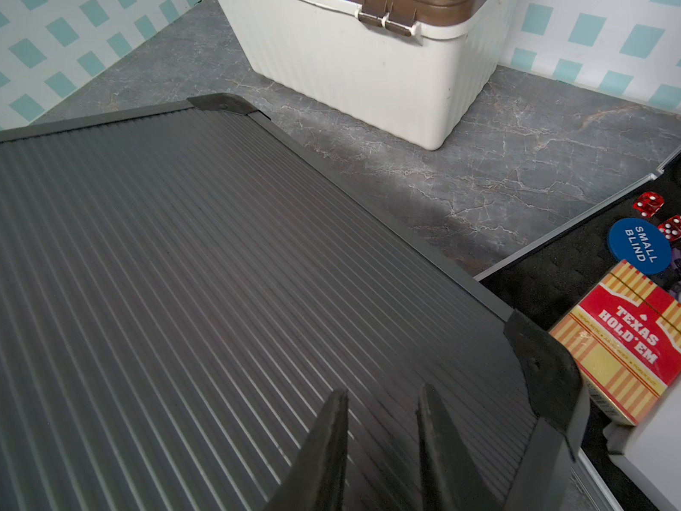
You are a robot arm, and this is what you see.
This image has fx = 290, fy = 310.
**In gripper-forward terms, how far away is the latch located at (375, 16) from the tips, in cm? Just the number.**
21.9

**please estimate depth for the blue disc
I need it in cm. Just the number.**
24.7

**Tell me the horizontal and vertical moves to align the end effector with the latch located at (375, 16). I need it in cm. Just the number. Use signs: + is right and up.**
[-0.5, 14.0]

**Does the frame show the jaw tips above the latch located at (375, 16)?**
no

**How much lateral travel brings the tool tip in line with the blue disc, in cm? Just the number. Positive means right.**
22.1

